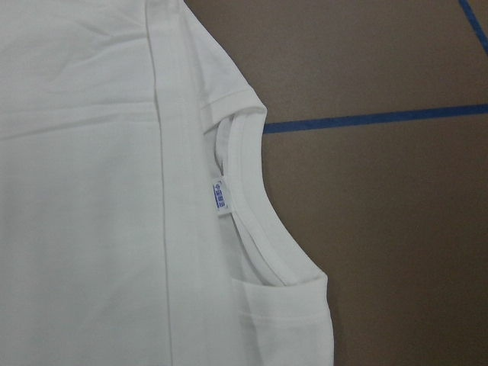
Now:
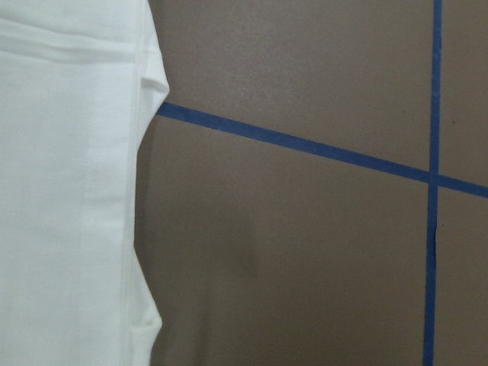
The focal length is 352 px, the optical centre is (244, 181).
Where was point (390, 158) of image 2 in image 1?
[474, 101]
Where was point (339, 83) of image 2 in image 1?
[405, 63]
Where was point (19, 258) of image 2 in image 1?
[243, 250]
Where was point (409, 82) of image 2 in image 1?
[459, 43]
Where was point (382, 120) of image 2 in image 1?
[452, 77]
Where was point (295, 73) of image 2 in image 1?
[370, 69]
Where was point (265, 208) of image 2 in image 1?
[394, 168]
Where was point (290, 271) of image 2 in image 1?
[437, 209]
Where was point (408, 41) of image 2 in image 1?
[443, 16]
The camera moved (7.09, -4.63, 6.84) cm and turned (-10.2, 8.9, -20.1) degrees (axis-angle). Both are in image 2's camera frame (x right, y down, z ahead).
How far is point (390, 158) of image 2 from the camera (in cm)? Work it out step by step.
In image 1: (474, 101)
Lens distortion: small
With the camera's turn undone = (474, 101) rotated by (10.2, -8.9, 20.1) degrees = (432, 116)
Parallax in x = 432 - 390 = 42 px
Pixels from centre = 432 - 244 = 188 px
Depth = (focal length * move right - pixels from centre * move ahead) / parallax = (352 * 7.09 - 188 * 6.84) / 42 = (2495.68 - 1285.92) / 42 = 1209.76 / 42 = 28.8 cm
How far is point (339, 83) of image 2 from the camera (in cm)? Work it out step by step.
In image 1: (405, 63)
Lens distortion: small
With the camera's turn undone = (405, 63) rotated by (10.2, -8.9, 20.1) degrees = (392, 55)
Parallax in x = 392 - 339 = 53 px
Pixels from centre = 392 - 244 = 148 px
Depth = (focal length * move right - pixels from centre * move ahead) / parallax = (352 * 7.09 - 148 * 6.84) / 53 = (2495.68 - 1012.32) / 53 = 1483.36 / 53 = 28.0 cm
